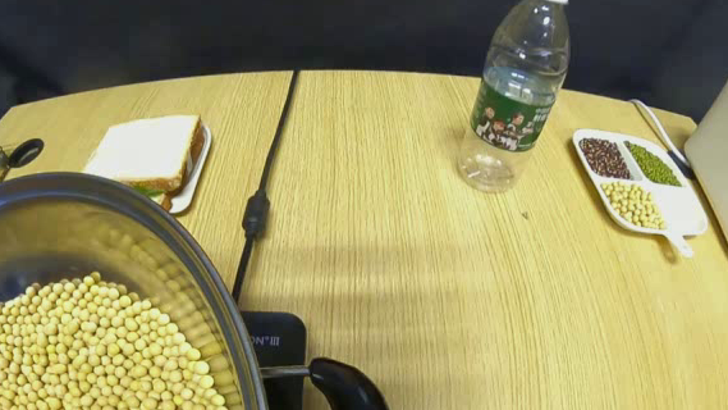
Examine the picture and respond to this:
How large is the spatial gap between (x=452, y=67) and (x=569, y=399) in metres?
0.512

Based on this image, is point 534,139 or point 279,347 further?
point 534,139

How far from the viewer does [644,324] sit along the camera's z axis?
0.282 metres

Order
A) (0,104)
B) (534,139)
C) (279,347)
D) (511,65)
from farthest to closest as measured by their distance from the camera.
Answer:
(0,104)
(534,139)
(511,65)
(279,347)

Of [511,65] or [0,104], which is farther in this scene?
[0,104]

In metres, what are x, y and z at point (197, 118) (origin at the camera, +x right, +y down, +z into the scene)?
(-0.159, -0.100, 0.371)

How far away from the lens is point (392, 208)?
358mm

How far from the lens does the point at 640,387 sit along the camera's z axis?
24.4 centimetres

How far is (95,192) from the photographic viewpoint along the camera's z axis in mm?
158

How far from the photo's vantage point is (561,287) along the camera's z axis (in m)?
0.309

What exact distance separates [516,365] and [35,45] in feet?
2.515

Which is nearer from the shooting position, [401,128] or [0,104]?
[401,128]

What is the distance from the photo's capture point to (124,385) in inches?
6.52

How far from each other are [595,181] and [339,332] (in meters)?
0.301

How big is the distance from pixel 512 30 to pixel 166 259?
277 millimetres

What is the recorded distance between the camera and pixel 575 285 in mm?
310

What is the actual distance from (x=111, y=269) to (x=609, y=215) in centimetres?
42.8

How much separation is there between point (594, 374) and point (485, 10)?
1.678 ft

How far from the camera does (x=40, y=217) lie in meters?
0.170

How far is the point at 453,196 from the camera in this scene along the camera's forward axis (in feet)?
1.221

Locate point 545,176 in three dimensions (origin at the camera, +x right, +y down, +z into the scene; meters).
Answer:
(0.190, -0.038, 0.399)

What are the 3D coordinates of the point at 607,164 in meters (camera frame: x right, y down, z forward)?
(0.274, -0.058, 0.401)

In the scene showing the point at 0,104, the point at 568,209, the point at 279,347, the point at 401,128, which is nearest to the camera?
the point at 279,347
